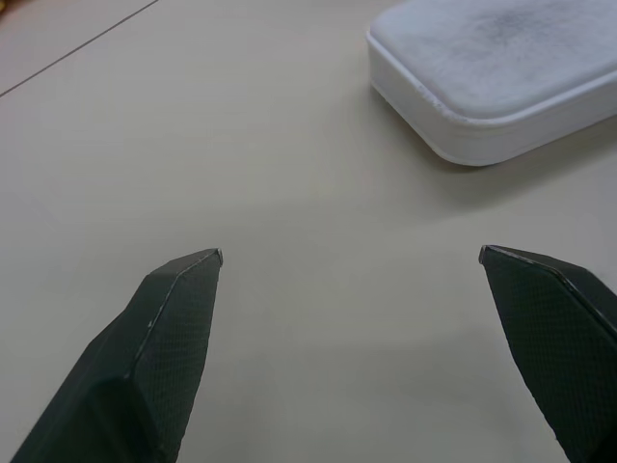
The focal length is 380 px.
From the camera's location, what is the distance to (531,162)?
13.7 cm

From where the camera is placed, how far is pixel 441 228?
0.130 metres

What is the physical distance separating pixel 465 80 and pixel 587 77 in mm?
36

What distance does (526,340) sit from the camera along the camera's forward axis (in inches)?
3.12

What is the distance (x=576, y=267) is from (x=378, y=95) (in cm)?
12.1

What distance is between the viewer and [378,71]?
0.153m

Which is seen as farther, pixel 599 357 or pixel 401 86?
pixel 401 86

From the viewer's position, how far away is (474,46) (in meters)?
0.129

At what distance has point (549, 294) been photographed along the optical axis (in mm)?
72

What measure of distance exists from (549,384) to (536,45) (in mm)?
109

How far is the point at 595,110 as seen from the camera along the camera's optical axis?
126 millimetres

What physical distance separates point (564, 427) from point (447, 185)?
0.089m

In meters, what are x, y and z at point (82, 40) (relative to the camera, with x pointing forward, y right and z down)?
(0.274, -0.165, -0.141)

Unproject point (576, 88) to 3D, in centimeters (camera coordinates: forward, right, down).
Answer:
(11.5, 8.2, -4.5)

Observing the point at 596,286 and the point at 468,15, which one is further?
the point at 468,15

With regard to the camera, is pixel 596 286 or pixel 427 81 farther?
pixel 427 81

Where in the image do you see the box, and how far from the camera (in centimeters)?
[491, 73], 12.2 centimeters

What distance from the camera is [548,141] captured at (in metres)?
0.132
